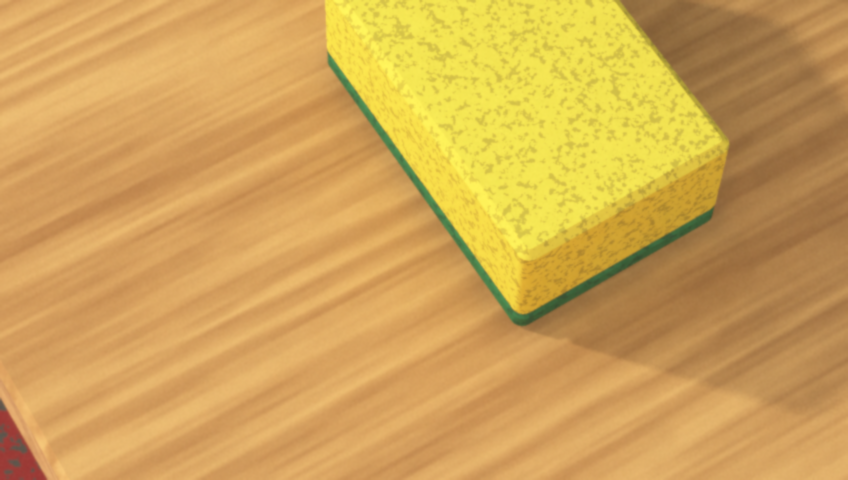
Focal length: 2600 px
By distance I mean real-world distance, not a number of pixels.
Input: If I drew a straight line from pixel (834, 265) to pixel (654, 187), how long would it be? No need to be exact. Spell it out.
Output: six centimetres
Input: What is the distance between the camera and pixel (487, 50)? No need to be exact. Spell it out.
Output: sixty-three centimetres
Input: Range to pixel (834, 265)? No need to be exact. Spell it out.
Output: sixty-four centimetres
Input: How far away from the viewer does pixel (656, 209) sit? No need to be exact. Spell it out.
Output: sixty-two centimetres
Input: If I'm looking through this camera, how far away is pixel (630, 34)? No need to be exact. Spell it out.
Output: sixty-three centimetres
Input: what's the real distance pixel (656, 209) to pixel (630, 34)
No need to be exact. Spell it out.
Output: four centimetres
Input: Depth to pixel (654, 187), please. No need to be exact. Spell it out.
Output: sixty-one centimetres
